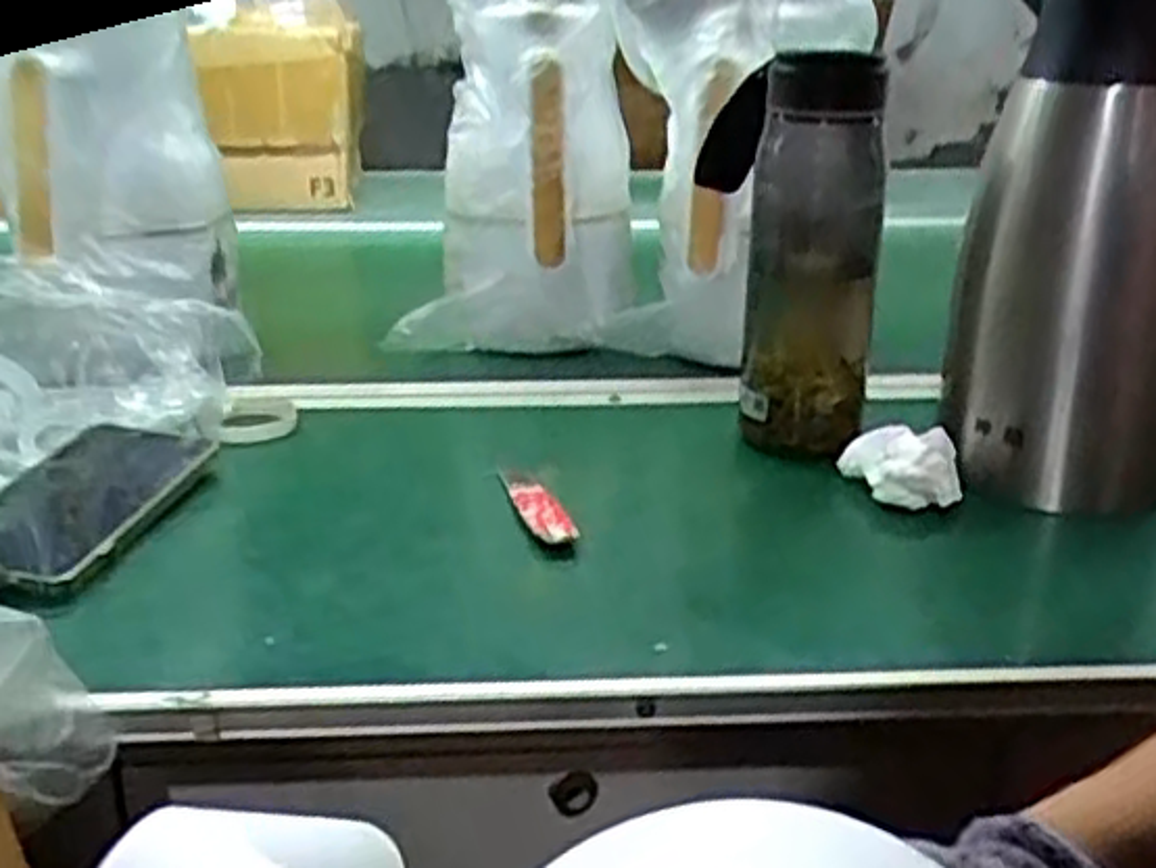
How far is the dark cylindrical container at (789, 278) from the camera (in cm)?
73.6
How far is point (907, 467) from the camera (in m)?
0.654
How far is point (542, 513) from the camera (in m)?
0.640
